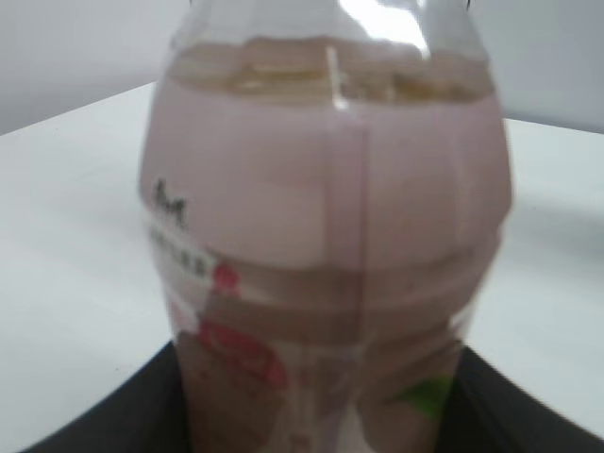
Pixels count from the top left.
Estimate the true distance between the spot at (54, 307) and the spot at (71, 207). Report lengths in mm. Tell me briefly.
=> Going straight from the spot at (54, 307) to the spot at (71, 207) covers 99 millimeters.
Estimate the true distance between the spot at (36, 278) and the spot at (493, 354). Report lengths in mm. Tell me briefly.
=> Going straight from the spot at (36, 278) to the spot at (493, 354) covers 252 millimeters.
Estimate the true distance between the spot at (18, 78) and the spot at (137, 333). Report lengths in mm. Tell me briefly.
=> Going straight from the spot at (18, 78) to the spot at (137, 333) covers 358 millimeters.
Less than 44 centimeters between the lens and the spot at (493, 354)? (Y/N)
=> Y
